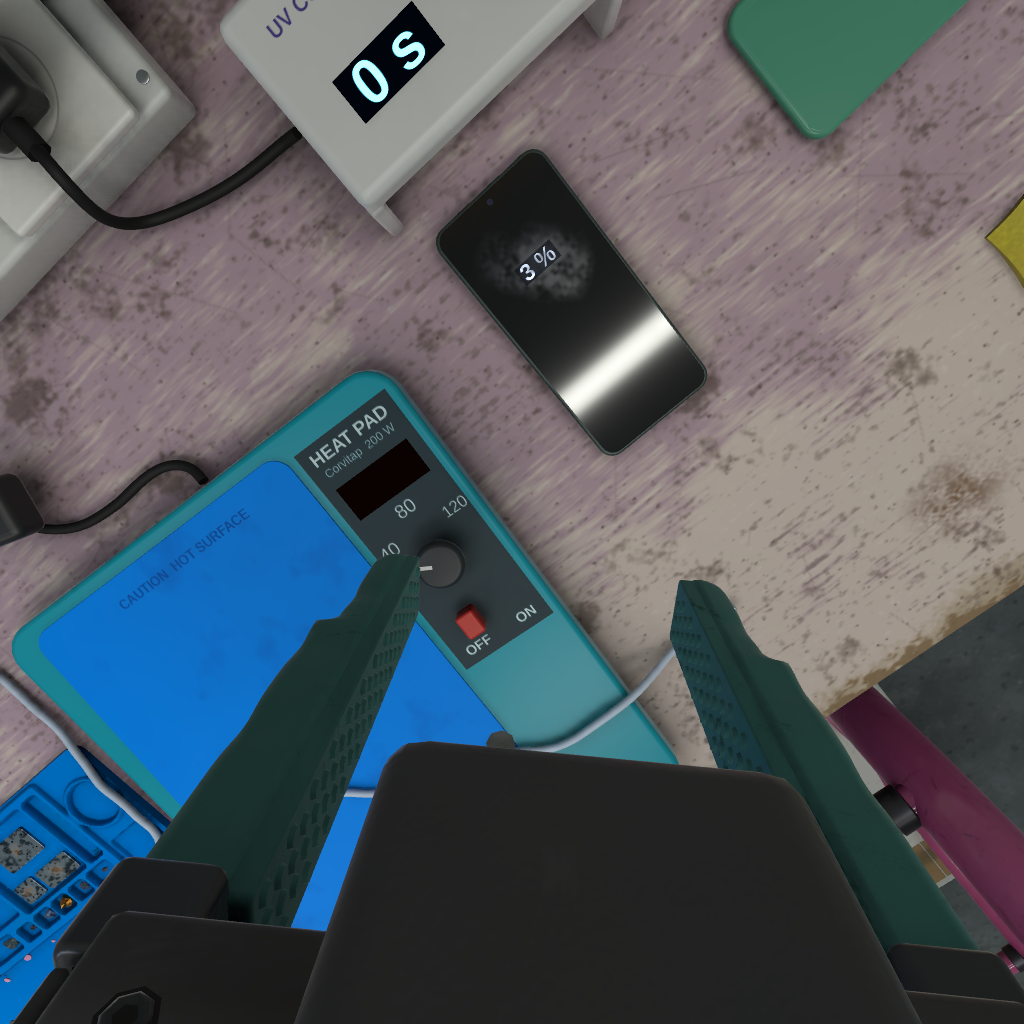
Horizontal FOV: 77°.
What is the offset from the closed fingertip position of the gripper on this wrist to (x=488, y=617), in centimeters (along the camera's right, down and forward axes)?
(-2.3, 4.0, 21.1)

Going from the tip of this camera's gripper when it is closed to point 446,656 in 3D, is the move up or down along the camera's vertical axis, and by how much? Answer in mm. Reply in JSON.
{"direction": "down", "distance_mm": 65}

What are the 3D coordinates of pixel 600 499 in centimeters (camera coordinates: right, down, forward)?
(5.3, -0.7, 38.2)

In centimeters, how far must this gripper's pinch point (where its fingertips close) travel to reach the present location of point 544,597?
21.1

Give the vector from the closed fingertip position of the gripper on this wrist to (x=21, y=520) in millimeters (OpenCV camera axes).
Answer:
(-274, -17, 179)

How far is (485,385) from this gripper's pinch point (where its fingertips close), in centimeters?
22.1

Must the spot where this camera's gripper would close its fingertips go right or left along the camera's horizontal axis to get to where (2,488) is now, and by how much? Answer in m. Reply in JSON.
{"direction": "left", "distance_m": 0.280}

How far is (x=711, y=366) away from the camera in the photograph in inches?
14.30

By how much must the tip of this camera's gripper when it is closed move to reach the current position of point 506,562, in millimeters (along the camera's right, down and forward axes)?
(-12, 7, 203)

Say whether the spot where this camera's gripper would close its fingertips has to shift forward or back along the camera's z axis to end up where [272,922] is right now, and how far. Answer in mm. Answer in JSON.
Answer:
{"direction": "back", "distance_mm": 91}

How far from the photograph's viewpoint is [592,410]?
0.360 metres

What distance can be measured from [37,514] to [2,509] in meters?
0.019

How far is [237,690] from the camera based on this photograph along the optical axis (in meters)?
0.388

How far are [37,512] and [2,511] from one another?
0.019 meters

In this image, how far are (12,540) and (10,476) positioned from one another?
3.5 cm

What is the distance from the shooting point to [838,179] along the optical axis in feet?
1.112

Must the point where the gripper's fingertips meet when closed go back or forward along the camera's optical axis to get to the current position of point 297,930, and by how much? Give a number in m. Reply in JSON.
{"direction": "back", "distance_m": 0.111}

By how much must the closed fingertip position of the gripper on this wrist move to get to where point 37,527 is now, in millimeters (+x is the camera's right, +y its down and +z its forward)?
(-273, -13, 189)

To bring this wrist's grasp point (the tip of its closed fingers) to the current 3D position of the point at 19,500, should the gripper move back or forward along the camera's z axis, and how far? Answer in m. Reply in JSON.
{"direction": "forward", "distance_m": 0.182}

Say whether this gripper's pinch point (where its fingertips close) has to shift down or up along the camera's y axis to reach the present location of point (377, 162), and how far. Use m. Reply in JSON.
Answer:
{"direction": "up", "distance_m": 0.169}
